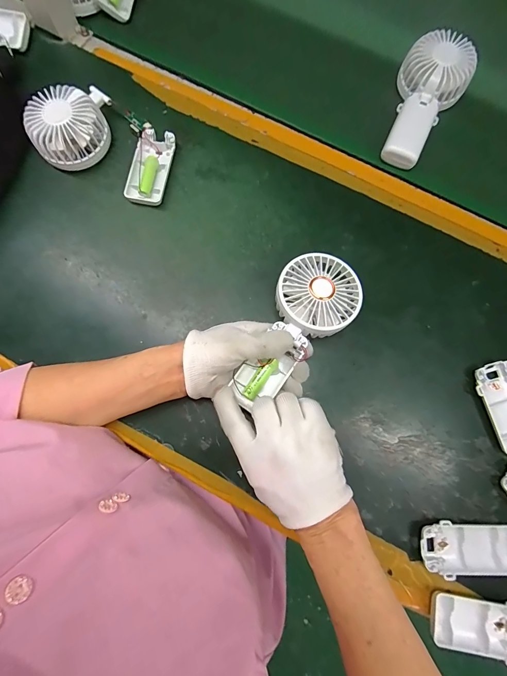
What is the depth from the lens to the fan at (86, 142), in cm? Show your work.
Edges: (24, 106), (170, 171)
Actual size parallel to the image plane ≈ 19.3 cm
Apparent size = √((170 − 24)² + (171 − 106)²) = 160 px
Focal length ≈ 320 px
Depth = focal length × actual size ÷ apparent size = 320 × 19.3 ÷ 160 = 38.6 cm
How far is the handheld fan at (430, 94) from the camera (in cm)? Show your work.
Edges: (456, 31), (389, 165)
Actual size parallel to the image plane ≈ 19.1 cm
Apparent size = √((456 − 389)² + (165 − 31)²) = 150 px
Depth = focal length × actual size ÷ apparent size = 320 × 19.1 ÷ 150 = 40.7 cm
